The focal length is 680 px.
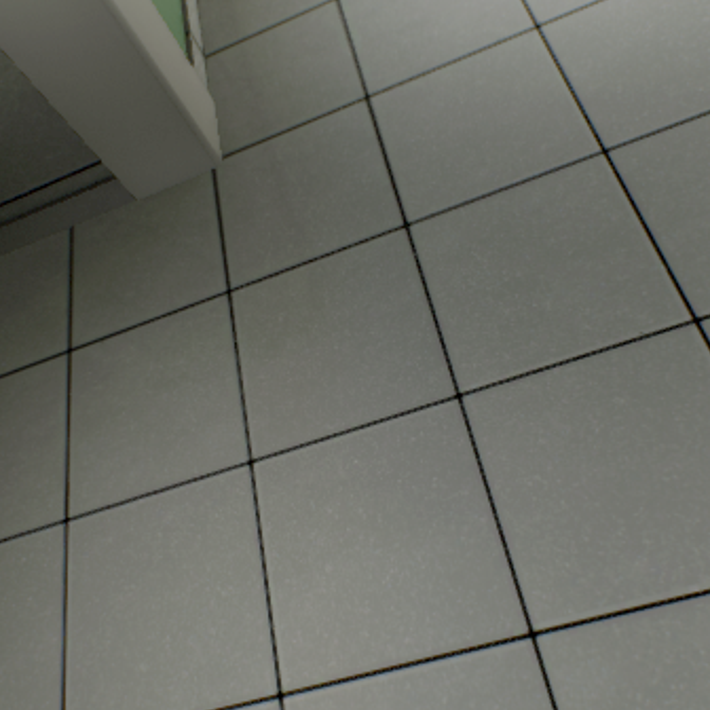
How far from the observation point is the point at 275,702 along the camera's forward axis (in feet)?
4.25

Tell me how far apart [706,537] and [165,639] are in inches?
43.0

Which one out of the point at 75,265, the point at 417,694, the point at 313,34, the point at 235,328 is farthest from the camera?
the point at 313,34

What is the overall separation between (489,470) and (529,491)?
90 millimetres

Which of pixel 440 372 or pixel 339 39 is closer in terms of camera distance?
pixel 440 372

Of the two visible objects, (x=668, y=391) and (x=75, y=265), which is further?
(x=75, y=265)

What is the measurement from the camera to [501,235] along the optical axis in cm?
163

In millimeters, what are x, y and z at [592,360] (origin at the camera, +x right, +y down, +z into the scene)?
(495, 14, 1420)

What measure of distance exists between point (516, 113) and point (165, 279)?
1.05 meters

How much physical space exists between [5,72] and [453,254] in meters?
1.21

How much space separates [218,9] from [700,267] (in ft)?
6.17

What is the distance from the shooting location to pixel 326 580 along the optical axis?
4.51ft

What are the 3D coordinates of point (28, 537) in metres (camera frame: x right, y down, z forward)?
(-0.81, 0.46, 1.65)

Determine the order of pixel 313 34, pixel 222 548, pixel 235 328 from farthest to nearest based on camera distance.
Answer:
1. pixel 313 34
2. pixel 235 328
3. pixel 222 548

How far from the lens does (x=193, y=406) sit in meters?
1.68

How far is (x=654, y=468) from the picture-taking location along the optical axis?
1286 mm

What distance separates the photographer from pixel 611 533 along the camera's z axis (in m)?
1.25

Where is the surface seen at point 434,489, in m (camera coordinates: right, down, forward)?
(0.16, 0.28, 1.40)

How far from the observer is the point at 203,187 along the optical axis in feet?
6.68

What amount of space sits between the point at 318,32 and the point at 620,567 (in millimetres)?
1824

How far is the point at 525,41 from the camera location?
1.90 m

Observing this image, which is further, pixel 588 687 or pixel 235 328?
pixel 235 328

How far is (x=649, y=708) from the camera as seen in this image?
111 cm
